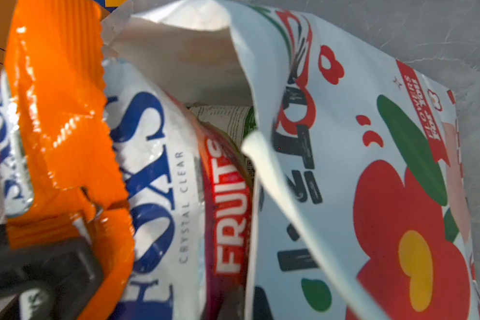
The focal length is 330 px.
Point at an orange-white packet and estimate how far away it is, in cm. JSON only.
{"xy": [60, 170], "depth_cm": 9.1}
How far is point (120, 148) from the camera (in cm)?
9.8
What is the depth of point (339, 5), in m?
0.389
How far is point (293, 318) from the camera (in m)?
0.097
